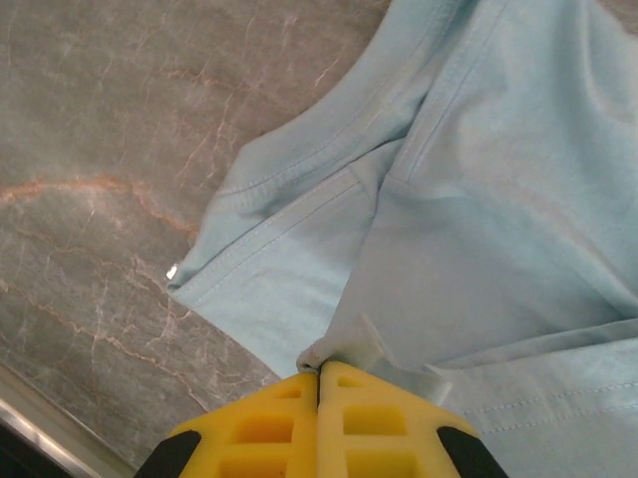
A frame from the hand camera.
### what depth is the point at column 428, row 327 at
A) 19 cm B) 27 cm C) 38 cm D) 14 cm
A)

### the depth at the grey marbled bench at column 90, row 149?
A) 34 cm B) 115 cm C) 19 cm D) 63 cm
C)

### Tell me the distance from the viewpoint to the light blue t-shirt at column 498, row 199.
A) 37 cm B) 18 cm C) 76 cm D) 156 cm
B)

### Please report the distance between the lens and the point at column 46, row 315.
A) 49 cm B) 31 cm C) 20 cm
C)

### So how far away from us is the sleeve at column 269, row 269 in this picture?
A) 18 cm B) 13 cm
A)

